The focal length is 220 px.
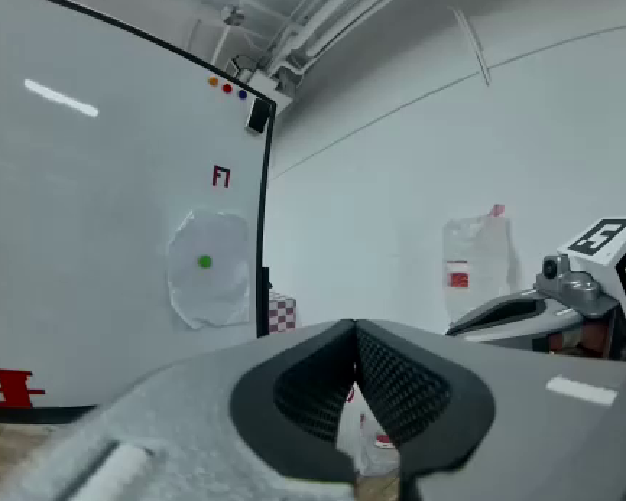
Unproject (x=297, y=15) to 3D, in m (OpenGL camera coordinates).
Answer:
(-0.270, 2.180, -1.373)

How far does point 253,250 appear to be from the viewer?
2.184ft

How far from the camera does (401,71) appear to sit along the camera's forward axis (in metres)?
1.154

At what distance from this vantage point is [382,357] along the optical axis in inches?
3.20

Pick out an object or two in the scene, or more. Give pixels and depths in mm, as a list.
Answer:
- paper [211, 269]: 569 mm

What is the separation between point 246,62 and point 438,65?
1.864 meters

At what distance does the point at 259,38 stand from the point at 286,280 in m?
2.476

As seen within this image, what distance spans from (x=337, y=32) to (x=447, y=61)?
0.857m

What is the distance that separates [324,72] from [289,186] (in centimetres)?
138.7

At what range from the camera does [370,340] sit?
0.089 meters

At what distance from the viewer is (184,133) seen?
1.615ft

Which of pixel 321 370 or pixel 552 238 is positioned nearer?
pixel 321 370

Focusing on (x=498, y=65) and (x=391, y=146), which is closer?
(x=498, y=65)

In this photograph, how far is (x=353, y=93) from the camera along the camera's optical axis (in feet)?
5.139

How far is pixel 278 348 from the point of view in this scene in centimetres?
8.2

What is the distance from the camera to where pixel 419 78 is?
1.035 meters

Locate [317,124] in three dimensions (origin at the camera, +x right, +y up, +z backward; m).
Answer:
(0.009, 1.269, -1.993)

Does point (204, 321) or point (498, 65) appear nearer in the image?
point (204, 321)
